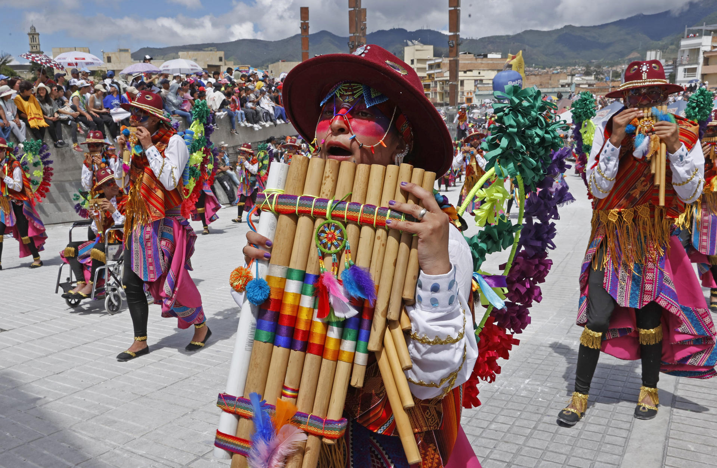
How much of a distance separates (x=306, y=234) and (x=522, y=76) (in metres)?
4.07

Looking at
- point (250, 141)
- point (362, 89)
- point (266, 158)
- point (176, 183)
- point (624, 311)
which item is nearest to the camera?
point (362, 89)

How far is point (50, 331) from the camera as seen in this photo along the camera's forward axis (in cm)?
656

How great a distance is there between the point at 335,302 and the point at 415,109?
0.80m

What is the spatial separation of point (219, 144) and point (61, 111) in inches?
244

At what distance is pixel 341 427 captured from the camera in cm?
169

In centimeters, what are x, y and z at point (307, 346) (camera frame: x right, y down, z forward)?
(-16, 35, 176)

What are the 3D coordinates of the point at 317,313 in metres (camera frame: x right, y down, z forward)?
(-0.12, 0.24, 1.73)

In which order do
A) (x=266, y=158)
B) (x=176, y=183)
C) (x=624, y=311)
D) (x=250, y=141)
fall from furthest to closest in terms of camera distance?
(x=250, y=141)
(x=266, y=158)
(x=176, y=183)
(x=624, y=311)

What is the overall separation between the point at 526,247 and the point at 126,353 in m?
4.54

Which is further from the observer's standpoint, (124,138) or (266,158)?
(266,158)

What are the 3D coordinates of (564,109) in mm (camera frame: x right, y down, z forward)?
(11056, -6688, 30469)

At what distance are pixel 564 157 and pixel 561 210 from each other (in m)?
14.0

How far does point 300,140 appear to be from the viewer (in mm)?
15977

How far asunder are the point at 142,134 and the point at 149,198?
62cm

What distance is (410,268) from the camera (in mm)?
1704

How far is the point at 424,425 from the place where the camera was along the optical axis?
1869mm

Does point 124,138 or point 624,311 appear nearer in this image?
point 624,311

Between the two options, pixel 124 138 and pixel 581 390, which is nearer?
pixel 581 390

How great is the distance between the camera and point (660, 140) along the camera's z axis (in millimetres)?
3580

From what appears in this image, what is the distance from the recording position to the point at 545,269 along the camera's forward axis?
7.64ft

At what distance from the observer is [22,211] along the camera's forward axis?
9820 mm

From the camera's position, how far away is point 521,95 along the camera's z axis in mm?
2107
